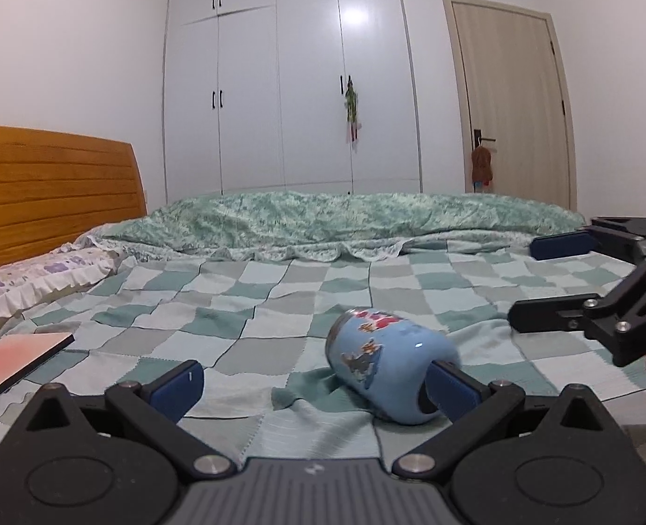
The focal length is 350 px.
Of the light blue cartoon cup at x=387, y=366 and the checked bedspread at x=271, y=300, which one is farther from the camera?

Farther: the checked bedspread

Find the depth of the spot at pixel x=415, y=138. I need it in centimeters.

The camera is 211.4 centimeters from the spot at pixel x=415, y=138.

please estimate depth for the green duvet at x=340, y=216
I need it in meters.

Looks like 1.127 meters.

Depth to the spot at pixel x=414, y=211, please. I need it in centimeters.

106.2 centimeters, roughly.

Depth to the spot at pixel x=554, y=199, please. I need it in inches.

Looks like 82.8 inches.

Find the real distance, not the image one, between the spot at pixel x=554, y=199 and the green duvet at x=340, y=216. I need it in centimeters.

I'd say 190.8 centimeters.

